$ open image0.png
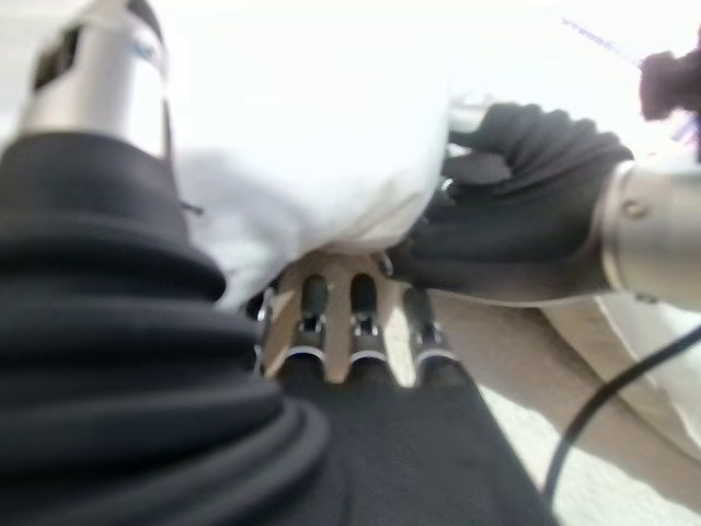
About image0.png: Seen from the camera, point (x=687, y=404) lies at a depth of 222 millimeters.
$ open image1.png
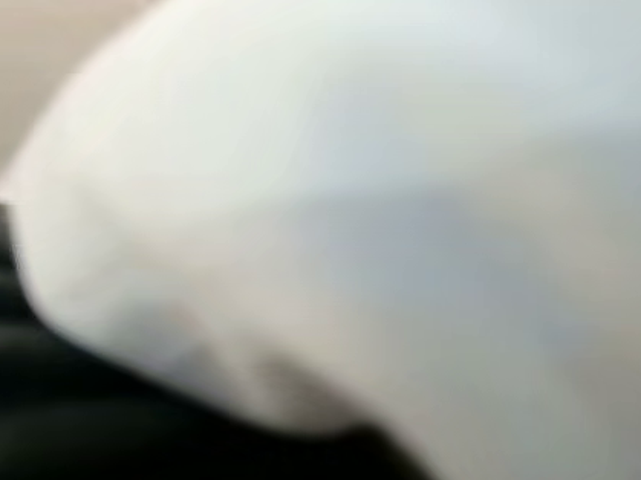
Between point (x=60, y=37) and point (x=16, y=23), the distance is 53 millimeters.
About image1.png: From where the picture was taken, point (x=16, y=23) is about 583 millimeters away.
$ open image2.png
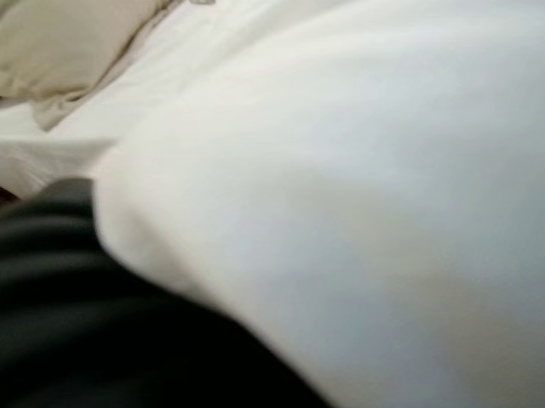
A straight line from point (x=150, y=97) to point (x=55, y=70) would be 163 millimeters long.
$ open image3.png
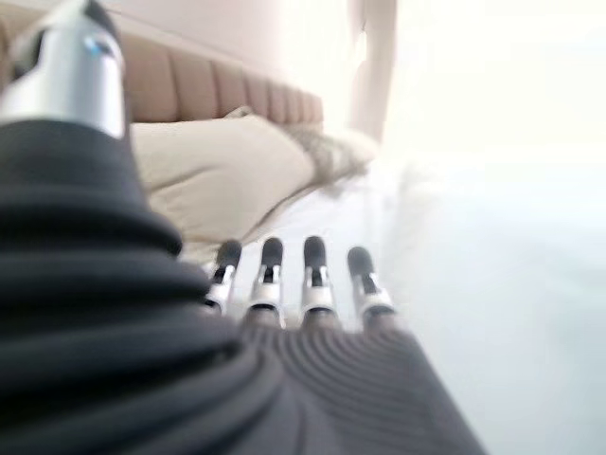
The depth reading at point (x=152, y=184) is 527 millimeters.
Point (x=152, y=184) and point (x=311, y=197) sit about 387 millimeters from each other.
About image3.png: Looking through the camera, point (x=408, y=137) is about 2795 millimeters away.
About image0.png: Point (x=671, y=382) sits 222 millimeters from the camera.
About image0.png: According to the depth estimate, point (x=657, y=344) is 227 millimeters from the camera.
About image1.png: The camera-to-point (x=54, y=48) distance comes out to 580 millimeters.
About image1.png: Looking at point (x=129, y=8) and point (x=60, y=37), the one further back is point (x=129, y=8).
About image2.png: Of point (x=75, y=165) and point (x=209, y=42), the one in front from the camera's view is point (x=75, y=165).
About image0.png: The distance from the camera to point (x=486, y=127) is 163 millimeters.
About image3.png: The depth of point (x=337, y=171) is 964 millimeters.
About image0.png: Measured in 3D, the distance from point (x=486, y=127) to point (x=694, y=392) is 227 millimeters.
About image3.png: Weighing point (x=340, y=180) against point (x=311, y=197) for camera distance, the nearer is point (x=311, y=197).
